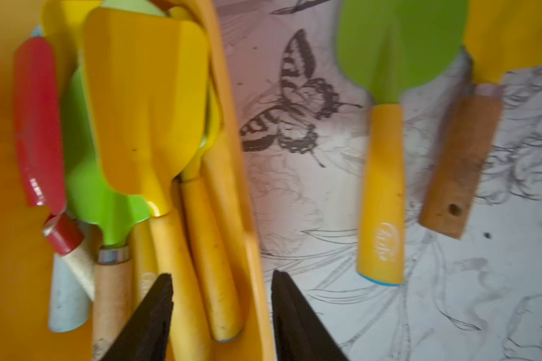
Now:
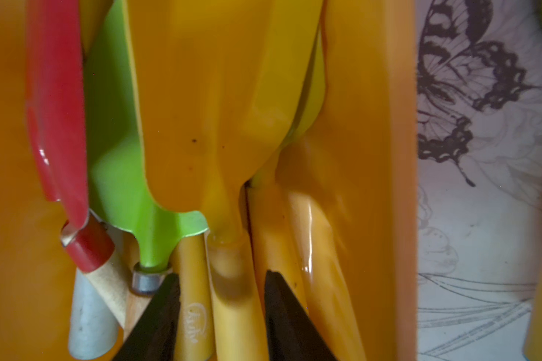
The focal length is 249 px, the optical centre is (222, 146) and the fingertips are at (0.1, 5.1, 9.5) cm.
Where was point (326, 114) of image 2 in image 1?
[225, 127]
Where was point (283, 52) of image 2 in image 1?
[186, 93]
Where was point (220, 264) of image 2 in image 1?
[158, 230]
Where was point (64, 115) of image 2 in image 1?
[46, 141]
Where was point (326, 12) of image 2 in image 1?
[212, 70]
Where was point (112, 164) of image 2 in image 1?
[79, 175]
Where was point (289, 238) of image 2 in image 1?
[211, 215]
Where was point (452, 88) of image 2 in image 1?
[302, 107]
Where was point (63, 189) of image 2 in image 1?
[46, 192]
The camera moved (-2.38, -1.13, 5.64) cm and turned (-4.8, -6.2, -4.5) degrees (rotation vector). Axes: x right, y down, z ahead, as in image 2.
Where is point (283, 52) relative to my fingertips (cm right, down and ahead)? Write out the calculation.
In image 1: (186, 93)
Lens distortion: small
With the camera's turn undone = (186, 93) rotated by (4.8, 6.2, 4.5) degrees = (218, 70)
Disparity in x = 218 − 283 = -65 px
Pixels from centre = 218 − 222 = -4 px
Depth = (focal length × move right − pixels from centre × move ahead) / disparity = (249 × (-2.38) − (-4) × 5.64) / (-65) = (-592.62 − (-22.56)) / (-65) = -570.06 / (-65) = 8.8 cm
Right of the camera ≈ 2.1 cm
Down from the camera ≈ -3.1 cm
Offset = (right, down, depth) − fingertips = (2.1, -3.1, 8.8) − (0.1, 5.1, 9.5) = (2.0, -8.2, -0.7) cm
Would closing now pinch that exact spot? no
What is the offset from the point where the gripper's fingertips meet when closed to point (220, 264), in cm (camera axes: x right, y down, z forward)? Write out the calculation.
In image 1: (158, 230)
Lens distortion: small
With the camera's turn undone = (158, 230) rotated by (4.8, 6.2, 4.5) degrees = (182, 202)
Disparity in y = 202 − 264 = -62 px
Pixels from centre = 202 − 146 = 56 px
Depth = (focal length × move down − pixels from centre × move ahead) / disparity = (249 × (-1.13) − 56 × 5.64) / (-62) = (-281.37 − 315.84) / (-62) = -597.21 / (-62) = 9.6 cm
Right of the camera ≈ -0.1 cm
Down from the camera ≈ 4.2 cm
Offset = (right, down, depth) − fingertips = (-0.1, 4.2, 9.6) − (0.1, 5.1, 9.5) = (-0.2, -0.9, 0.1) cm
Would closing now pinch that exact spot? yes
